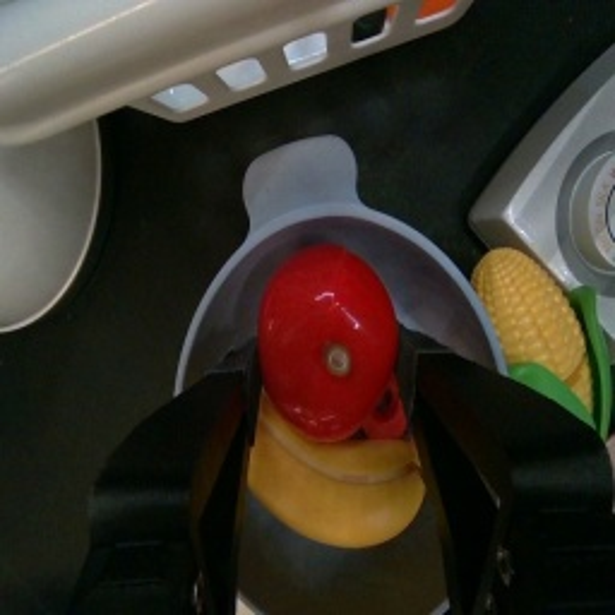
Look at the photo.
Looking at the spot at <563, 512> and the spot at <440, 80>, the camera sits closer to the spot at <563, 512>.
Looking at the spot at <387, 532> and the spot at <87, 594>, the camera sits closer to the spot at <87, 594>.
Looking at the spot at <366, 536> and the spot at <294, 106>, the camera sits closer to the spot at <366, 536>.
